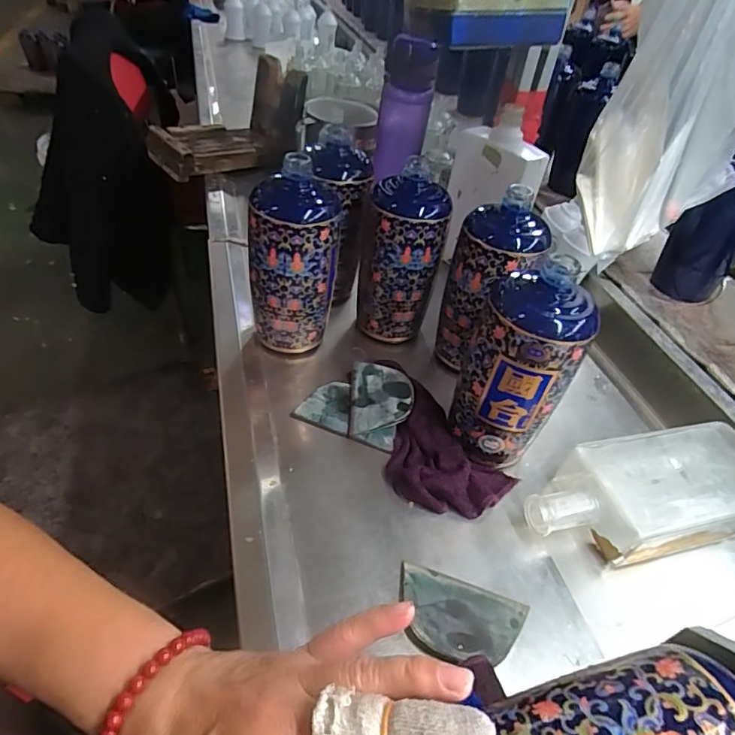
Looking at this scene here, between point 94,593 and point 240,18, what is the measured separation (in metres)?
1.655

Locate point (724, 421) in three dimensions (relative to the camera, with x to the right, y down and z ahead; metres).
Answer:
(0.343, 0.052, 0.483)

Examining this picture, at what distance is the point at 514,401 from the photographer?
1.279ft

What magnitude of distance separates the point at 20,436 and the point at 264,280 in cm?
100.1

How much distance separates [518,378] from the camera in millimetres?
374

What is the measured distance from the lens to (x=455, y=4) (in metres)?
0.492

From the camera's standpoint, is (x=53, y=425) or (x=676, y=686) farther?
(x=53, y=425)

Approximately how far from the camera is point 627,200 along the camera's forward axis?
1.447ft

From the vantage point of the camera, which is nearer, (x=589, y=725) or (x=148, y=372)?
(x=589, y=725)

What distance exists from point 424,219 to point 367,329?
13.9 centimetres

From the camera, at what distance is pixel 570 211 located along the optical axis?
2.130ft

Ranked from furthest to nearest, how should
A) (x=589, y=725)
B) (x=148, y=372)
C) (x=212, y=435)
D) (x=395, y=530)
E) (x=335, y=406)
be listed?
1. (x=148, y=372)
2. (x=212, y=435)
3. (x=335, y=406)
4. (x=395, y=530)
5. (x=589, y=725)

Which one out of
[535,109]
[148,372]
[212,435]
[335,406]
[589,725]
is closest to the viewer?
[589,725]

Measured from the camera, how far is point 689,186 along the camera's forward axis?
0.497 metres

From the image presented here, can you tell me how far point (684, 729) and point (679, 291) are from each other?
1.982 feet

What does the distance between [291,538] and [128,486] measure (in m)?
0.833

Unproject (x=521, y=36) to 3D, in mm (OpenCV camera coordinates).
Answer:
(166, -356, 542)

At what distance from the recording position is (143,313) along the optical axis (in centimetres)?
160.6

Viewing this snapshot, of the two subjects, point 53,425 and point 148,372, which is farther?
point 148,372

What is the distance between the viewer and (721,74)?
402mm

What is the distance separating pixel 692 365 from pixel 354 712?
511mm

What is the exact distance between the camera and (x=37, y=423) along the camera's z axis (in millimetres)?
1163

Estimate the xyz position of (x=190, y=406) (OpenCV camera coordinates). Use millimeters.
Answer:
(-408, 91, 1160)
